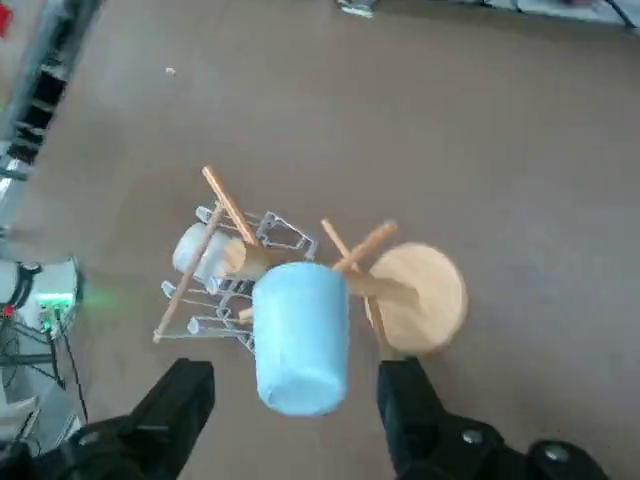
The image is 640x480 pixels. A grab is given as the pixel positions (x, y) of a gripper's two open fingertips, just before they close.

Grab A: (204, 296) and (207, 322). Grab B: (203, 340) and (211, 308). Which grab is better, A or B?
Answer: B

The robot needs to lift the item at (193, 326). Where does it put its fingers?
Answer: [[203, 311], [210, 344]]

